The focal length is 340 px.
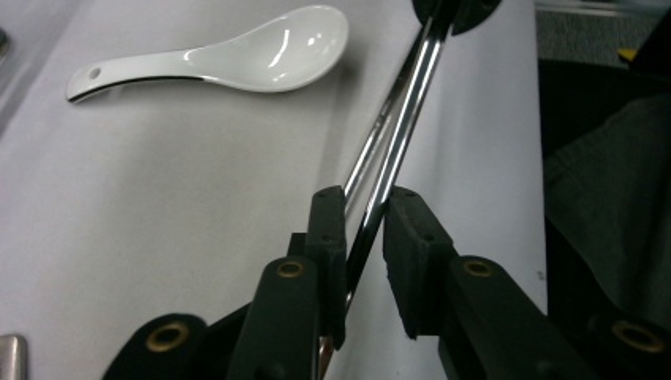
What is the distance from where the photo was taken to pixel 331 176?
14.5cm

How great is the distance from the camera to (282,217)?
0.456 ft

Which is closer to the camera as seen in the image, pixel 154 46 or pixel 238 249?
pixel 238 249

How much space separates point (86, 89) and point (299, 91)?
0.320ft

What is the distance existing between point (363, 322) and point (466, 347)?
0.215ft

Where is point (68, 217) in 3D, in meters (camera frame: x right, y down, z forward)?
(-0.111, 0.011, 0.142)

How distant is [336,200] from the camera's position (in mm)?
94

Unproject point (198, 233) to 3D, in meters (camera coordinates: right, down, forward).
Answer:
(-0.055, 0.017, 0.138)

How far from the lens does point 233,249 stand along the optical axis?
0.135 metres

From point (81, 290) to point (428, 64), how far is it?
14.7 cm

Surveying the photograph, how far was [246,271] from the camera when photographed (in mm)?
132

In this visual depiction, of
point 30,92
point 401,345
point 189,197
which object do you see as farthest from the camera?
point 30,92

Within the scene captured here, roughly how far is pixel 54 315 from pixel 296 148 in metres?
0.112

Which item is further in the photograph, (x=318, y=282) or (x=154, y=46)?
(x=154, y=46)

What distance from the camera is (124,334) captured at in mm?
124

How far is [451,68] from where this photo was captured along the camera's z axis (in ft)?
0.536

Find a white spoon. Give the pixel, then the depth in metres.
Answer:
[238, 54], 0.157 metres

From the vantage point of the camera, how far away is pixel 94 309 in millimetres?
128
